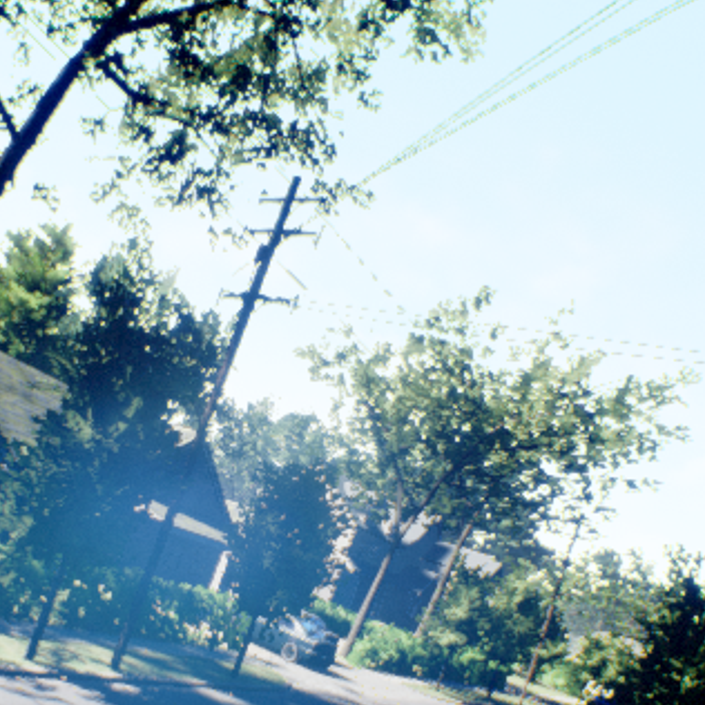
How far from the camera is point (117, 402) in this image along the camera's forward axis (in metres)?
13.7

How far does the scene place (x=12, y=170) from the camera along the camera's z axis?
16684mm

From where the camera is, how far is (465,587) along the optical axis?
32810 millimetres

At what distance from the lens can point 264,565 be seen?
18.1 m

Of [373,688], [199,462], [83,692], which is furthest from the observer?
[199,462]

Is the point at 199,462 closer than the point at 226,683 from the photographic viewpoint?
No

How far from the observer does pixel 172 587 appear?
19696mm

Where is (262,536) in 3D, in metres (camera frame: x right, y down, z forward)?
(-2.54, 5.14, 18.86)

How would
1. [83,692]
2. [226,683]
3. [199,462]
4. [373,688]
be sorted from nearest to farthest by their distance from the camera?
[83,692] → [226,683] → [373,688] → [199,462]

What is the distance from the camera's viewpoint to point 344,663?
30462 millimetres

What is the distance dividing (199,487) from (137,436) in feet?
73.6

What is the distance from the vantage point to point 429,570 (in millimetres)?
69317

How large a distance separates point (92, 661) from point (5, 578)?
3149 mm

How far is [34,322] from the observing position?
61321 millimetres

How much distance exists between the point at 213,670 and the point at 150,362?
9346mm

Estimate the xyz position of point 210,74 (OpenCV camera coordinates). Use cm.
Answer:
(-370, -667, 1890)

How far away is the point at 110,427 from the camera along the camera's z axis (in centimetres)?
1301

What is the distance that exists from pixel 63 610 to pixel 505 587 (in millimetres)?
28492

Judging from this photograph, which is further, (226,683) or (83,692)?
(226,683)

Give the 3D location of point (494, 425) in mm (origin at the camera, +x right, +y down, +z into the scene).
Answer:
(6226, 3673, 33828)

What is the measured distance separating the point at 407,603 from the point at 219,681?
49.8 meters

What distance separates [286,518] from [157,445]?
6109 millimetres
